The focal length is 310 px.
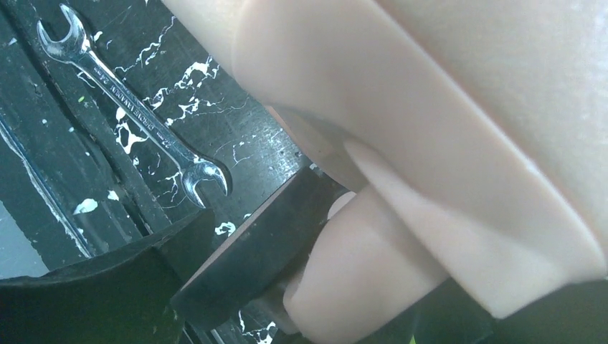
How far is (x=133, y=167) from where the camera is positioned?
0.966 ft

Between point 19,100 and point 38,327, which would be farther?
point 19,100

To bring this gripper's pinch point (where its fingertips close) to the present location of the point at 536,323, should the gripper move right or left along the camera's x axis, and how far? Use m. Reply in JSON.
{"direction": "right", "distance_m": 0.044}

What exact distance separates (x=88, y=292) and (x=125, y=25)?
280 mm

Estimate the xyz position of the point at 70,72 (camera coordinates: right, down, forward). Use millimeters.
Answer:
(-219, -96, 287)

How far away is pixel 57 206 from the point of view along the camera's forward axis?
1.023ft

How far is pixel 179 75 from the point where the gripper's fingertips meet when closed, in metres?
0.192

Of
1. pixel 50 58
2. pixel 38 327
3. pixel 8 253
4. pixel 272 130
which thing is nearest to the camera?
pixel 38 327

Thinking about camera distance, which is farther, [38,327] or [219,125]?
[219,125]

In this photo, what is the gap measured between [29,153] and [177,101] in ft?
0.564

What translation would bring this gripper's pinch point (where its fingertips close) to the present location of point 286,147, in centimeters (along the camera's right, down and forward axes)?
(-1.4, -4.3, 11.7)

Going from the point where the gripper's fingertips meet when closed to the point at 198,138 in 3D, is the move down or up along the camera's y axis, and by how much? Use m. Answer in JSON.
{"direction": "up", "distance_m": 0.052}

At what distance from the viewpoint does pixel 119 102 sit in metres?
0.276

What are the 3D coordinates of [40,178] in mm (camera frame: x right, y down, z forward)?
(-266, 3, 309)

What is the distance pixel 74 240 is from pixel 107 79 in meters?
0.169

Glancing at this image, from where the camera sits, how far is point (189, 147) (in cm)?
27.8

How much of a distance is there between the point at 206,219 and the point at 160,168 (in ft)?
0.577

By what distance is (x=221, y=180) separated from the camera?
27.8 centimetres

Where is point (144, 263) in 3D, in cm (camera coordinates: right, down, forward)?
(-4.4, 2.4, 8.5)

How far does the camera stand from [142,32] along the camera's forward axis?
0.267 m

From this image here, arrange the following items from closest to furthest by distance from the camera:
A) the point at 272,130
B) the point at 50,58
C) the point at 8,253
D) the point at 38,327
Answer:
the point at 38,327, the point at 272,130, the point at 50,58, the point at 8,253

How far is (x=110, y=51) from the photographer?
0.901 feet

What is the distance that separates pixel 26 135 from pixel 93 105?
0.082m

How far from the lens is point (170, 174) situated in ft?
0.942

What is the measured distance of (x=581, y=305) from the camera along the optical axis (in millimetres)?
48

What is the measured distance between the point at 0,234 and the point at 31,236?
38mm
